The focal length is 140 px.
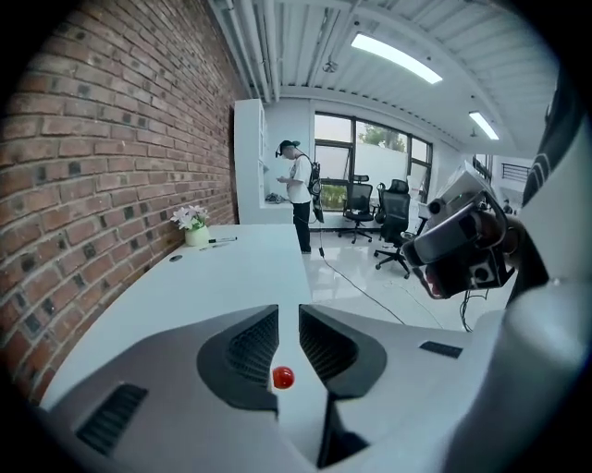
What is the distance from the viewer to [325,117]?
2.358 m

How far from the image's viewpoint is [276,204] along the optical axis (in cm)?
167.4

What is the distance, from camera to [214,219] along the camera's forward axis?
3.374 ft

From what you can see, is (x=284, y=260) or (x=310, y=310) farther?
(x=284, y=260)

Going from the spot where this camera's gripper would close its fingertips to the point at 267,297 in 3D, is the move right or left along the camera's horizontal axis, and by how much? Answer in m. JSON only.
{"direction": "left", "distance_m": 0.074}

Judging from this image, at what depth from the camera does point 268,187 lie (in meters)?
2.598

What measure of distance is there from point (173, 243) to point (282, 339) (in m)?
0.693

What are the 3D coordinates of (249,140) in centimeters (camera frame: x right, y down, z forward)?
(-43.8, -94.7, 118.4)

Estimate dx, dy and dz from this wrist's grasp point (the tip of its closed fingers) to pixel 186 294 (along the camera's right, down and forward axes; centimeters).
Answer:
(-30.9, 11.0, 20.8)

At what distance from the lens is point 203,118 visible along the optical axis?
0.697 metres

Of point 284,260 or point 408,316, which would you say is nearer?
point 284,260

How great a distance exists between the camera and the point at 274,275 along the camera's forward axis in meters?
0.424

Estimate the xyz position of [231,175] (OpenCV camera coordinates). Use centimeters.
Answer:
(-66.6, -65.3, 135.9)

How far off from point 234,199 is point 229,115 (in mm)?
909

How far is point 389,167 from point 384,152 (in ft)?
1.282

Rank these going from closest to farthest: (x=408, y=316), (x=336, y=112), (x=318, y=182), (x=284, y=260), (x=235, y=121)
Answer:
(x=284, y=260)
(x=408, y=316)
(x=235, y=121)
(x=318, y=182)
(x=336, y=112)

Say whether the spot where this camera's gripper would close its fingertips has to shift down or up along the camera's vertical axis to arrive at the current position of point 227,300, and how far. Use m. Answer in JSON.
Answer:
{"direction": "down", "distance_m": 0.111}

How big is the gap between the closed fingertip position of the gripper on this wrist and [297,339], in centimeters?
19.0

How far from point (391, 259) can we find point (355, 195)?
148.3 centimetres

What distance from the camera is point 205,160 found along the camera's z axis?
0.834m

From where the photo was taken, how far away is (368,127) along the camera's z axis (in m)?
2.456

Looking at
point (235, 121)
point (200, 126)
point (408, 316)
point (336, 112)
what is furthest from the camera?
point (336, 112)

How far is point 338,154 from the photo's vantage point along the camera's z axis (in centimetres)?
270.7

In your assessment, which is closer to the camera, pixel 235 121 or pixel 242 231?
pixel 242 231

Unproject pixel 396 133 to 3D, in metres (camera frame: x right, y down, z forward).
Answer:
(2.537, -2.551, 2.499)

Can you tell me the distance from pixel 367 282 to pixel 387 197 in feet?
3.814

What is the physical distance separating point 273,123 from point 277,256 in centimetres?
275.9
